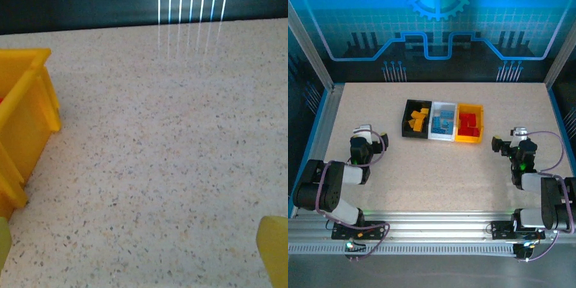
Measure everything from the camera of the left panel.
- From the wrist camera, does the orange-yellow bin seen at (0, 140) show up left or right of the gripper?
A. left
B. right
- A.
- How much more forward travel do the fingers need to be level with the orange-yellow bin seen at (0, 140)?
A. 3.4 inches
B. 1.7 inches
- A.
